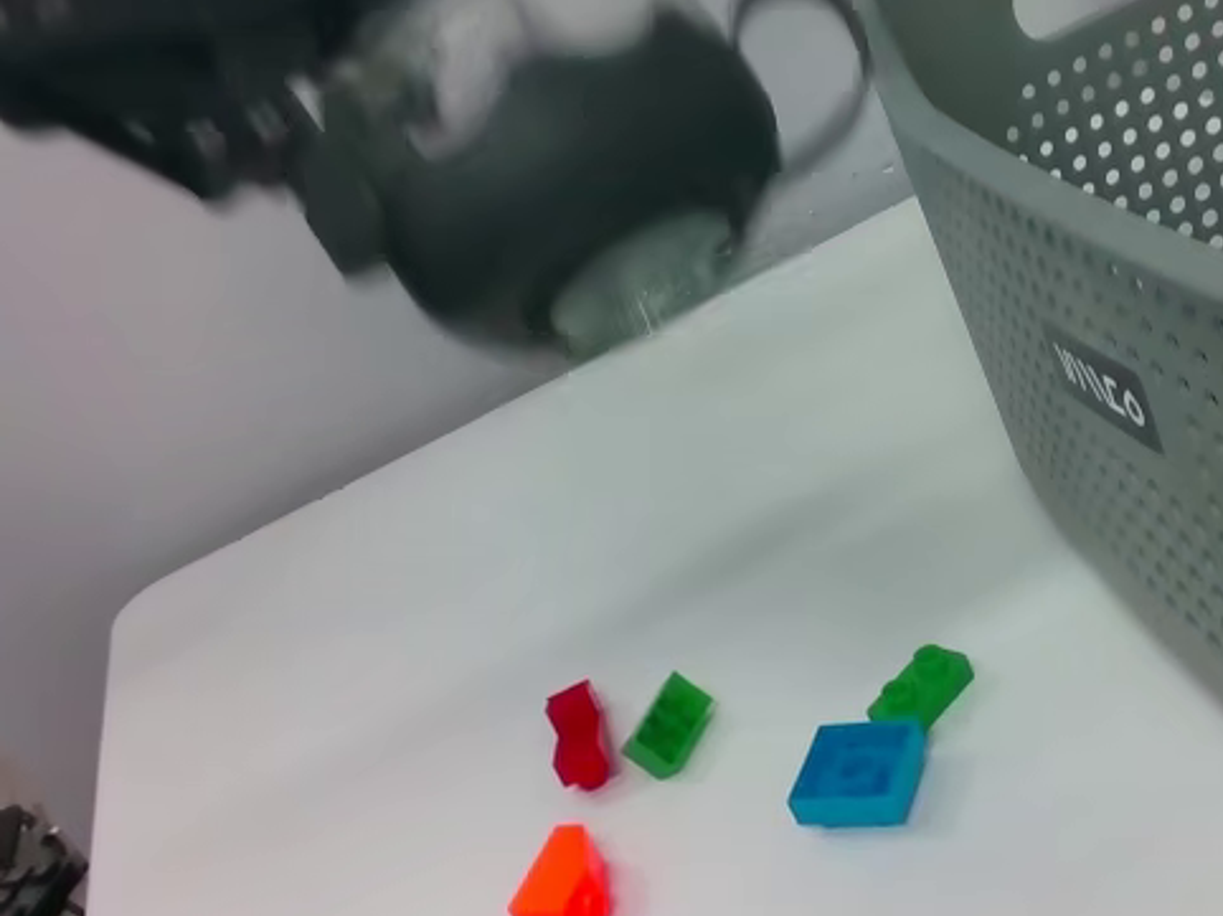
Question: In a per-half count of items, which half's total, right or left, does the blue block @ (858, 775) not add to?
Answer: left

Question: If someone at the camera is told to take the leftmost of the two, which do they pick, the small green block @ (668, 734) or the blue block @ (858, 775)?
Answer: the small green block

